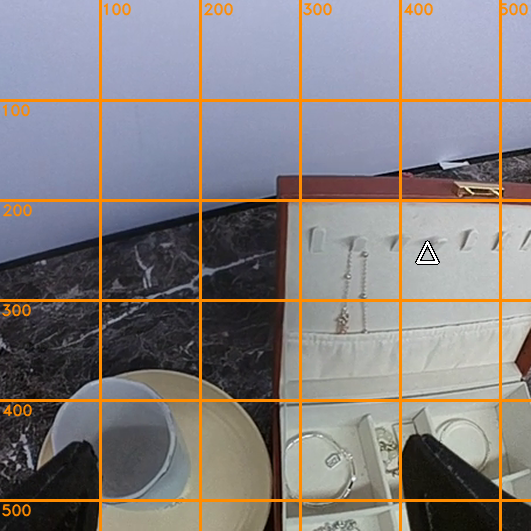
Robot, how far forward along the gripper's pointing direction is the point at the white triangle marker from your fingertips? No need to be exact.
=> 16 cm
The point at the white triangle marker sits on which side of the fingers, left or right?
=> Right
